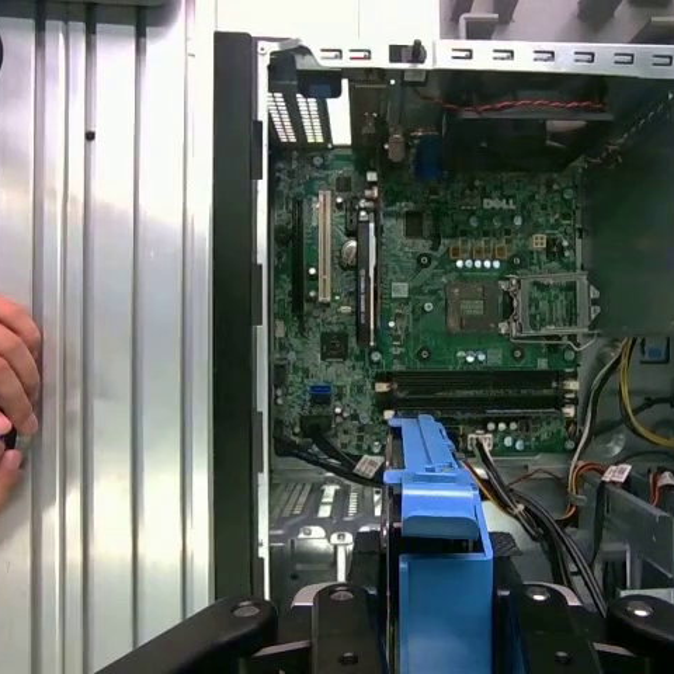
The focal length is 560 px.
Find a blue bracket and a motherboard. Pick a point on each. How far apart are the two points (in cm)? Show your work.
Blue bracket: at (445, 589), depth ~ 12.5 cm
Motherboard: at (427, 295), depth ~ 44.7 cm
Difference across the image ~ 9.5 cm
Depth difference = 44.7 - 12.5 = 32.2 cm
Total distance = sqrt(difference across the image**2 + depth difference**2) = sqrt(9.5**2 + 32.2**2) = 33.6 cm
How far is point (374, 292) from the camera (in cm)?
37.5
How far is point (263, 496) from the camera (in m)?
0.29
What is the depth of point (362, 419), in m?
0.43
